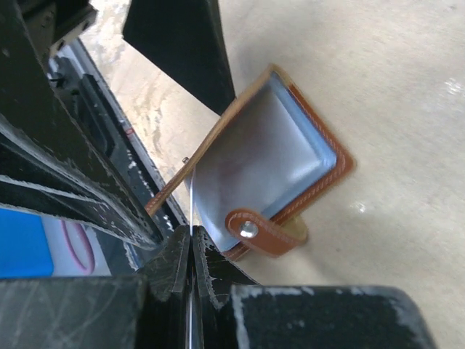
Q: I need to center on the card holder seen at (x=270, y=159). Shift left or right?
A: Right
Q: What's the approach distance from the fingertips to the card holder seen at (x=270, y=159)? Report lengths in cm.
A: About 5.0 centimetres
